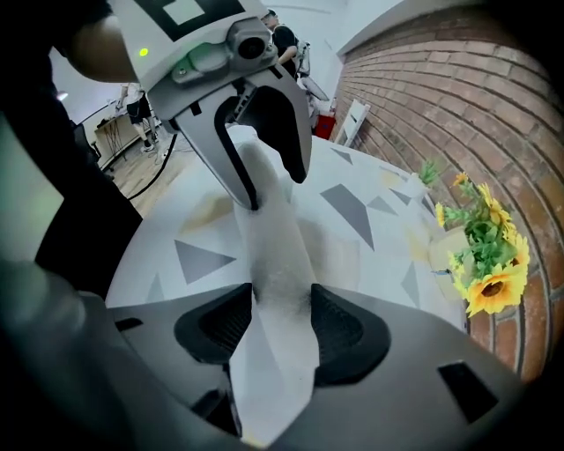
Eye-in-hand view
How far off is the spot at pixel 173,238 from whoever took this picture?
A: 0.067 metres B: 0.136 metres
B
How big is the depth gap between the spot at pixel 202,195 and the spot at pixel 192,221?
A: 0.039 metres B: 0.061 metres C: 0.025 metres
C
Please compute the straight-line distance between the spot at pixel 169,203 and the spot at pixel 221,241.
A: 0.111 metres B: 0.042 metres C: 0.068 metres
A
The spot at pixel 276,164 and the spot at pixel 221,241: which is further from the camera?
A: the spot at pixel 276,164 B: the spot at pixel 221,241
A
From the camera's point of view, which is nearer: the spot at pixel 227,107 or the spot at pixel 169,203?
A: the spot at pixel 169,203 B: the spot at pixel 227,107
B
